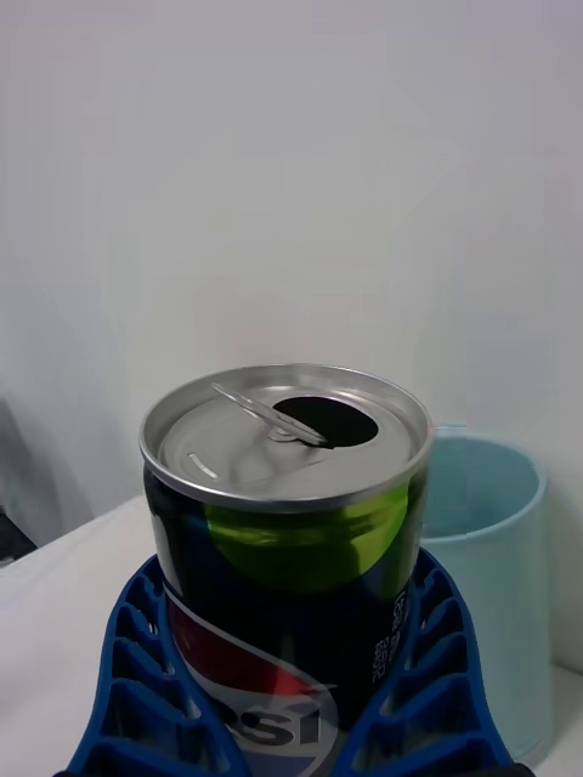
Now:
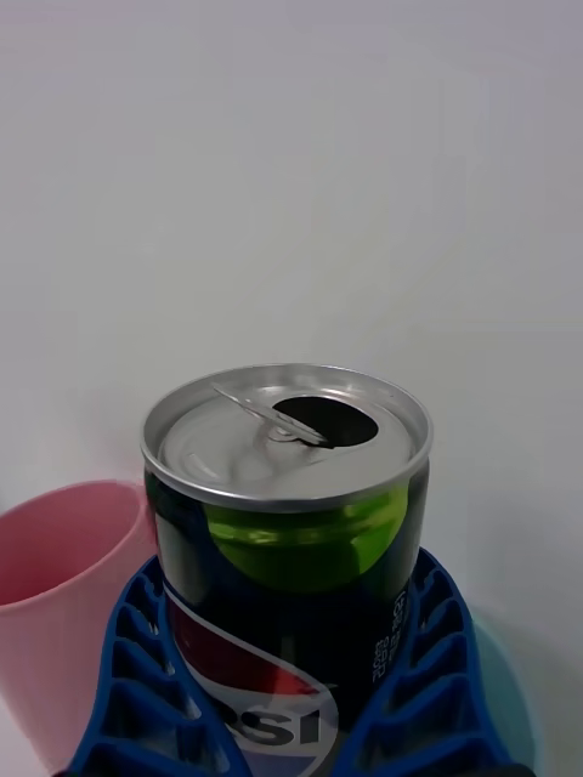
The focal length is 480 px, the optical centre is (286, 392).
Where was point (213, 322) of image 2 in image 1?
[349, 283]
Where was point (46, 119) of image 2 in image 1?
[246, 168]
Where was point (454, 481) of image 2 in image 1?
[498, 362]
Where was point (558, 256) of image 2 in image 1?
[545, 225]
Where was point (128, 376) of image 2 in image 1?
[282, 329]
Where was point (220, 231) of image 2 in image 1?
[358, 227]
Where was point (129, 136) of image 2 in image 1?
[303, 175]
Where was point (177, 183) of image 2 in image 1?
[333, 201]
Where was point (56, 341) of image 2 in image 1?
[228, 312]
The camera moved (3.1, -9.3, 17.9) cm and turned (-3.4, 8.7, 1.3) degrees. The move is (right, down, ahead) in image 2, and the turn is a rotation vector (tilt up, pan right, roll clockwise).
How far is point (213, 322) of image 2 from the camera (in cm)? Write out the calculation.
In image 1: (349, 283)
Lens distortion: small
Corrected for the turn = (349, 283) rotated by (3.4, -8.7, -1.3) degrees = (273, 253)
Parallax in y = 253 - 322 = -69 px
Pixels from centre = 253 - 392 = -139 px
Depth = (focal length * move down - pixels from centre * move ahead) / parallax = (480 * (-9.3) - (-139) * 17.9) / (-69) = (-4464 - (-2488.1)) / (-69) = -1975.9 / (-69) = 28.6 cm
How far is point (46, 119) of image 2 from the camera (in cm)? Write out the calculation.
In image 1: (246, 168)
Lens distortion: small
Corrected for the turn = (246, 168) rotated by (3.4, -8.7, -1.3) degrees = (163, 128)
Parallax in x = 163 - 46 = 117 px
Pixels from centre = 163 - 286 = -123 px
Depth = (focal length * move right - pixels from centre * move ahead) / parallax = (480 * 3.1 - (-123) * 17.9) / 117 = (1488 - (-2201.7)) / 117 = 3689.7 / 117 = 31.5 cm
